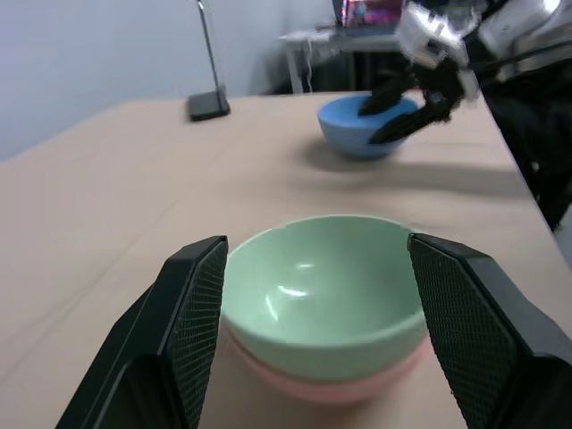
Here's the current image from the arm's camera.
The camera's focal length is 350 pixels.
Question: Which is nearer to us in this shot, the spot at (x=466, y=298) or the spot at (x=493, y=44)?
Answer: spot at (x=466, y=298)

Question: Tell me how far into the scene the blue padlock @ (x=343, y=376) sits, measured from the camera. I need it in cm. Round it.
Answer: Not in the image

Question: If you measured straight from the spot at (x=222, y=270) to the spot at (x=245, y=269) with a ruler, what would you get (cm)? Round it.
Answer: 14

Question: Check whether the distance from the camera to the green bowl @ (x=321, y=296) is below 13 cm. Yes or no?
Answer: No

